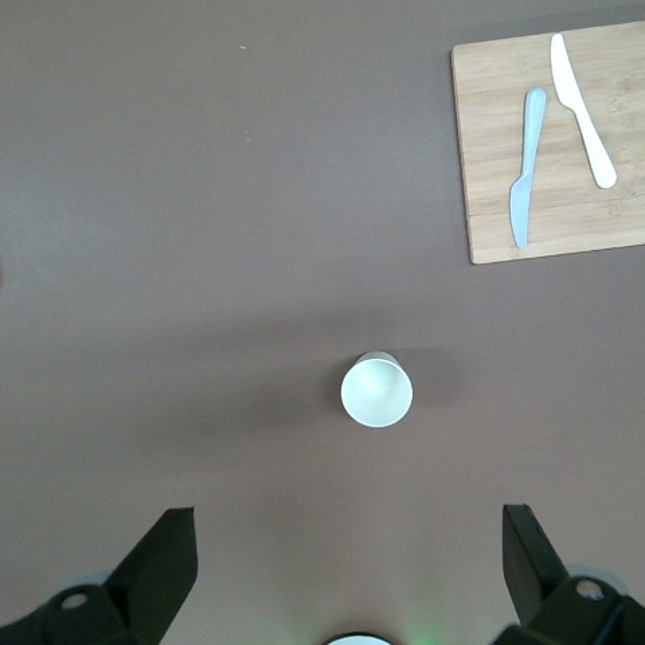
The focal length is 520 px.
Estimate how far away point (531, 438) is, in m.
0.656
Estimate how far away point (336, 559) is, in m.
0.686
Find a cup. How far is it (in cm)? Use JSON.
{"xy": [375, 386], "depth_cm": 56.9}
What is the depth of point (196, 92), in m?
0.580
